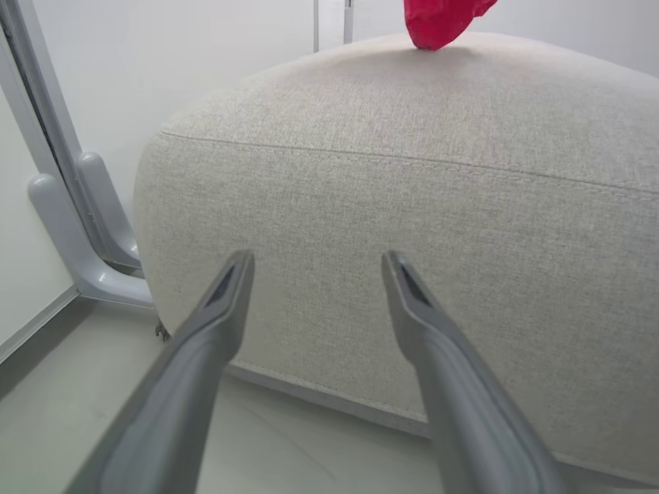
**Find the seat and give the pixel. Return JSON.**
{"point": [472, 206]}

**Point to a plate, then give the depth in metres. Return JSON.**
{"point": null, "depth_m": null}

